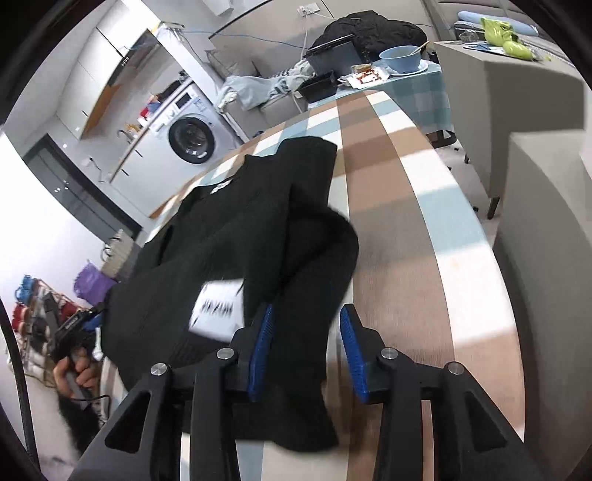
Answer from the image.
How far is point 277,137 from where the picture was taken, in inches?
It's about 17.0 inches away.

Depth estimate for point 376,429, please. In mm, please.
It's 97 millimetres away.

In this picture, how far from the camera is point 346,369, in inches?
About 5.1 inches from the camera.

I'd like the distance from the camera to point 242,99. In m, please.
Close to 1.239 metres.

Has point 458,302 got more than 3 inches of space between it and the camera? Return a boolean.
true

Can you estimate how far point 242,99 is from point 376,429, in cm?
Roughly 169.7 centimetres in a straight line.

